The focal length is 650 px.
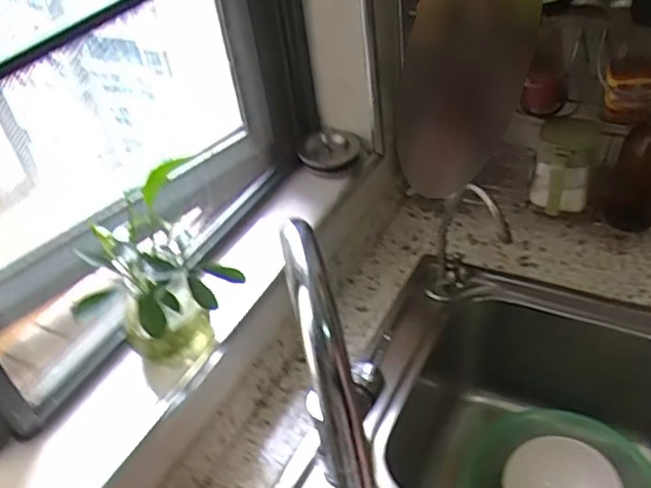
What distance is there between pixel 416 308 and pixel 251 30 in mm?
410

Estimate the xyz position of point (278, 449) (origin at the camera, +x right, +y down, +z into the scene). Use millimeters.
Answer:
(-50, 218, 693)

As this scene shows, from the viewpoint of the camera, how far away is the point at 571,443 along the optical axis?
0.763 m

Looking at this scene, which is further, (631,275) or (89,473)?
(631,275)

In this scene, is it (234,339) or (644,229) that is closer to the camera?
(234,339)

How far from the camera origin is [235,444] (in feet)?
2.290

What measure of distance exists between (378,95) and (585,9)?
0.881 feet

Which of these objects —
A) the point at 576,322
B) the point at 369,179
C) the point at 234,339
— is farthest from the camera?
the point at 369,179

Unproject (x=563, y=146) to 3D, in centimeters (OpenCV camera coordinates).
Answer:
(30.8, -12.7, 84.5)

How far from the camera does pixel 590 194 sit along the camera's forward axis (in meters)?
0.851

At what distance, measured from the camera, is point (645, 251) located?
859 millimetres

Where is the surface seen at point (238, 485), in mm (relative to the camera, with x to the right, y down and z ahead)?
(-88, 244, 660)

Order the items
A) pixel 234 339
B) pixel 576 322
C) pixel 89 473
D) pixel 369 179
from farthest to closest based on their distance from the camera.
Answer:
1. pixel 369 179
2. pixel 576 322
3. pixel 234 339
4. pixel 89 473

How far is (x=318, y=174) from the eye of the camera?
872 mm

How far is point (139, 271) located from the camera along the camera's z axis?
599 mm

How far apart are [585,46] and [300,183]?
395 mm

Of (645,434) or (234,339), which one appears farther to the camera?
(645,434)

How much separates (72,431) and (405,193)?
0.564 meters

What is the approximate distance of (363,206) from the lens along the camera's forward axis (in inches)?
35.68

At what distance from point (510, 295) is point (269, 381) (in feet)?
1.064

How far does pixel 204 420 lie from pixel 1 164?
205.1 cm

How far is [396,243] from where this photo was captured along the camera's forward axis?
0.922m

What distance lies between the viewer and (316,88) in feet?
2.922
